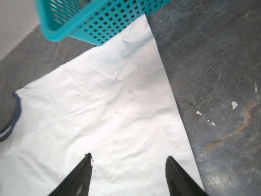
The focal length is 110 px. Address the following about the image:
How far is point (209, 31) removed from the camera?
0.590 ft

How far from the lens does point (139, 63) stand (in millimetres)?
217

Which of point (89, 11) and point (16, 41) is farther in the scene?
point (16, 41)

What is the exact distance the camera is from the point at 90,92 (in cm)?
25.3

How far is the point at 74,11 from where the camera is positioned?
225mm

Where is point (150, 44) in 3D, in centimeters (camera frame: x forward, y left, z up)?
(21.2, -3.9, 9.6)

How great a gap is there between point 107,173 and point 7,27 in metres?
0.510

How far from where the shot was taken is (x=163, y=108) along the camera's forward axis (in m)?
0.195

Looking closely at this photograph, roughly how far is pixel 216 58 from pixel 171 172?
0.585 feet

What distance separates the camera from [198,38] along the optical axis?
0.185 m

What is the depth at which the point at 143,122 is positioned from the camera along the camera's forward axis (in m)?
0.206

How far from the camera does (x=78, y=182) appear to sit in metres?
0.070

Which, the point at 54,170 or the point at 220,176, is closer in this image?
the point at 220,176

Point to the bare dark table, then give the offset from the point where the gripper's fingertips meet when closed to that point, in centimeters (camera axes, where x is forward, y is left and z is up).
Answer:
(233, 85), offset (7.1, -15.5, 6.8)

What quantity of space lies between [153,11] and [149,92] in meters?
0.142

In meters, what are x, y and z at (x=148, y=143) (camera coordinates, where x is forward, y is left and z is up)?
(0.200, -0.032, -0.078)

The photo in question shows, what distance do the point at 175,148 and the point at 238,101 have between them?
0.112m

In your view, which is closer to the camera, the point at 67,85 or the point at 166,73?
the point at 166,73
